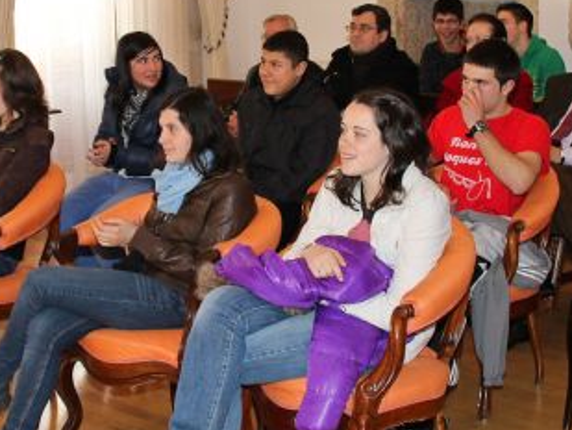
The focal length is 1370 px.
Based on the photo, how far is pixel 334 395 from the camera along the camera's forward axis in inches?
150

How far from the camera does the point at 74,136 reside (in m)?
9.38

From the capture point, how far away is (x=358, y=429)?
12.9ft

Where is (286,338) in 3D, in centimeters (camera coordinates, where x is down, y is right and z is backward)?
(36, 0, -402)

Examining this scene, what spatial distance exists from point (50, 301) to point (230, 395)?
854mm

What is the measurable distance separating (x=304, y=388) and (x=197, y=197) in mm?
874

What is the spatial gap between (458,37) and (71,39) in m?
2.77

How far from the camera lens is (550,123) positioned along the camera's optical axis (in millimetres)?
6432

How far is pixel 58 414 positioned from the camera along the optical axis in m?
5.20

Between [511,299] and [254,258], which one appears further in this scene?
[511,299]

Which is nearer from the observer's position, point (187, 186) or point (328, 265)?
point (328, 265)

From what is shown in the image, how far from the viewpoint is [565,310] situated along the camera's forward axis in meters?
6.45

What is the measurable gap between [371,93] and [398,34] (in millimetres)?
5324

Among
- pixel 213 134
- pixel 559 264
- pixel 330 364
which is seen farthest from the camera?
pixel 559 264

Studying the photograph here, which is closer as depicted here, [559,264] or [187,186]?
[187,186]

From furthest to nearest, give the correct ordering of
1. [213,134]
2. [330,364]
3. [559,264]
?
1. [559,264]
2. [213,134]
3. [330,364]

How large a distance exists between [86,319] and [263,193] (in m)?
1.47

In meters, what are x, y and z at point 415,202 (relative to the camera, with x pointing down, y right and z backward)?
(-0.04, 0.38, -4.06)

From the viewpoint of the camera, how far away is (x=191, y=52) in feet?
32.8

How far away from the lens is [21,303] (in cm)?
457

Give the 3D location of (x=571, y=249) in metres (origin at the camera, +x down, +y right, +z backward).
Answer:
(0.14, 1.19, -5.78)

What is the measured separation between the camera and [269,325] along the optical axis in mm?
4103

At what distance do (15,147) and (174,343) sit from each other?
4.27 ft
